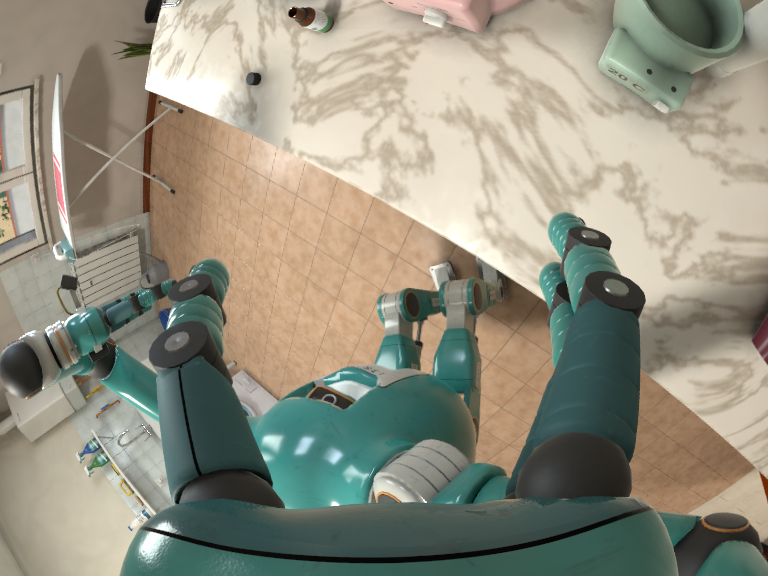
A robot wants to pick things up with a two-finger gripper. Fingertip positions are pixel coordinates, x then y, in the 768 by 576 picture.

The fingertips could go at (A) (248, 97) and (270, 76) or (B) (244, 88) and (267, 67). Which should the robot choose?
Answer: B

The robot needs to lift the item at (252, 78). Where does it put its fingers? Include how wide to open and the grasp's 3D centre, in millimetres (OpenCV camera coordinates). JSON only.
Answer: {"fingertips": [[254, 91], [258, 66]], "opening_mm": 43, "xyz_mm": [-204, -333, 426]}

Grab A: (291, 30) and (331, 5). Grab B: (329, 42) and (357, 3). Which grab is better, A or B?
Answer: A

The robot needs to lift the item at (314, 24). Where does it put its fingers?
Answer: [[302, 34], [318, 2]]

